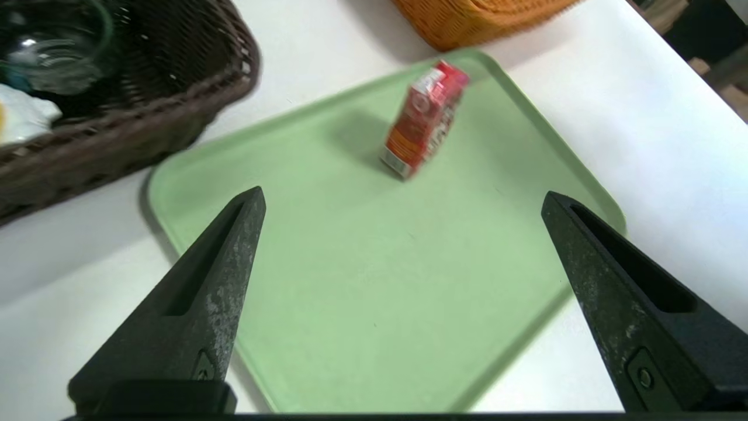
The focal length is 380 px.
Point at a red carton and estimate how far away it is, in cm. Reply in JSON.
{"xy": [419, 130], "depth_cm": 28.4}
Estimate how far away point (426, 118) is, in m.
0.274
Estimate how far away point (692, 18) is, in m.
1.144
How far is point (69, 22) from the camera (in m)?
0.254
